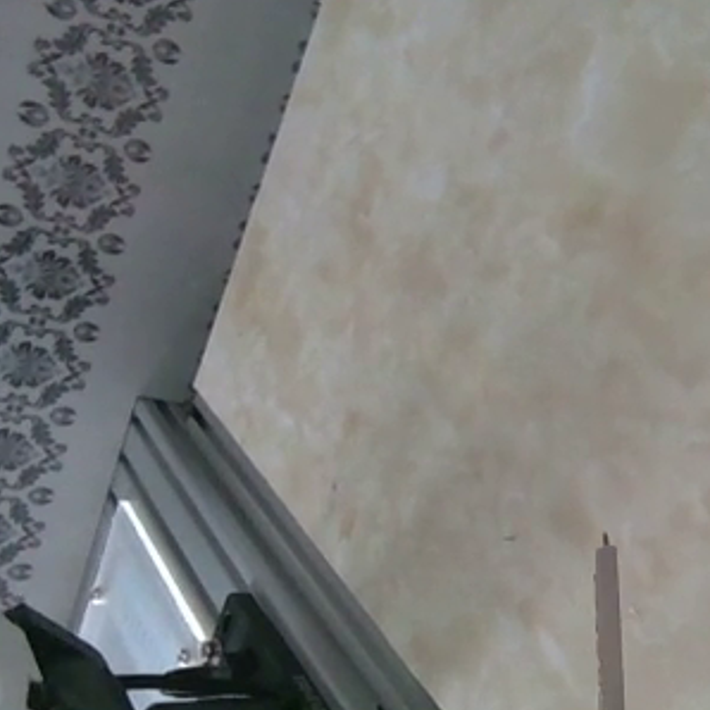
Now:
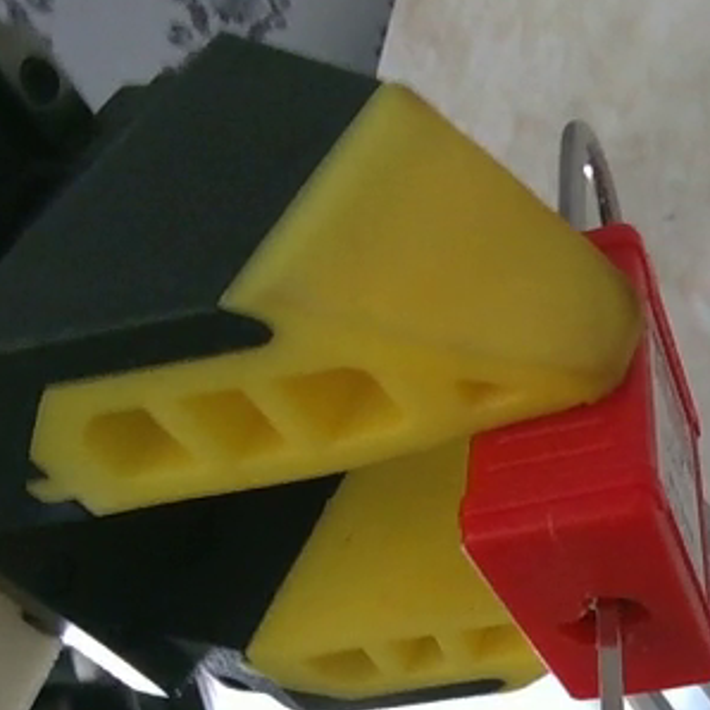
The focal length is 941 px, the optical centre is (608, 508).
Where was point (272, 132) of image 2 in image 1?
moved
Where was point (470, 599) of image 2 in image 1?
out of view
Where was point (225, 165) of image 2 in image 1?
moved
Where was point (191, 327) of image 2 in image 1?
moved
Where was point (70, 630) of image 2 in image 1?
out of view
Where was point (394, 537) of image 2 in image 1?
out of view
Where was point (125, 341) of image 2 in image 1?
moved
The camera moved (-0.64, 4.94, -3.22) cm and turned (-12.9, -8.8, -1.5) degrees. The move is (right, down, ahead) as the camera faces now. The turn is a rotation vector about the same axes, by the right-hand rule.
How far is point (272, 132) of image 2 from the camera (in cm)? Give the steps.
Match in image 1: it moved, so can't triangulate
Depth: about 10.0 cm
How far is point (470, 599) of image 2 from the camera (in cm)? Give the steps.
Match in image 1: out of view, so can't triangulate
Depth: about 13.3 cm
